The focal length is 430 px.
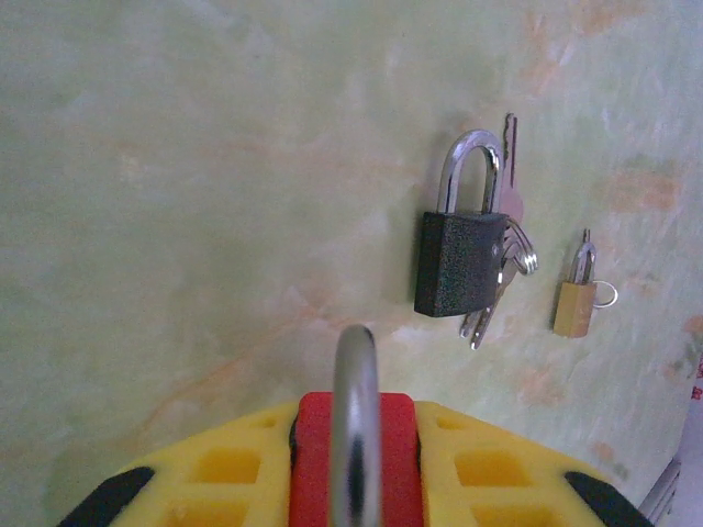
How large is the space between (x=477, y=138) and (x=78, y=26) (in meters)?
0.092

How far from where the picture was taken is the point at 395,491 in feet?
0.199

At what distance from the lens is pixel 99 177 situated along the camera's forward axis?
2.62 inches

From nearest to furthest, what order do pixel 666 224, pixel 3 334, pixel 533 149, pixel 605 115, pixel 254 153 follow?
pixel 3 334, pixel 254 153, pixel 533 149, pixel 605 115, pixel 666 224

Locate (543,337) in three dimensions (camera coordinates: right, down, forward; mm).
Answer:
(86, 33, 192)

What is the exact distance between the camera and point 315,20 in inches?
3.39

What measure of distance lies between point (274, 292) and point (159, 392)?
29 mm

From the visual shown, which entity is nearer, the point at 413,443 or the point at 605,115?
the point at 413,443

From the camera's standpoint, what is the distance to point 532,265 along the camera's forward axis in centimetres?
15.4

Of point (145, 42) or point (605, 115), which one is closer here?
point (145, 42)

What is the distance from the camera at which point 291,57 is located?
8.4 centimetres

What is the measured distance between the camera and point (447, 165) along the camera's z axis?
11.4 centimetres

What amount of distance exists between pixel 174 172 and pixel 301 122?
1.12 inches

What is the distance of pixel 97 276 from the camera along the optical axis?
6.9 centimetres

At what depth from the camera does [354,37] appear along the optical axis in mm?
93

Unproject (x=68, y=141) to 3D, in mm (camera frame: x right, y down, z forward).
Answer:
(-42, -18, 63)

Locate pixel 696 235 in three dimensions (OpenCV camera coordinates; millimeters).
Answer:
(300, -24, 371)

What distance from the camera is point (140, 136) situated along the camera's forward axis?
6.9cm

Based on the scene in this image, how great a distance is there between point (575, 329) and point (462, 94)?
12.4cm

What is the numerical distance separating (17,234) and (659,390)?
486 millimetres

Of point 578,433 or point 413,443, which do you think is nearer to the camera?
point 413,443

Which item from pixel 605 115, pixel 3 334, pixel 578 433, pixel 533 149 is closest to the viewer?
pixel 3 334

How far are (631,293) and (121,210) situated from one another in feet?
0.971
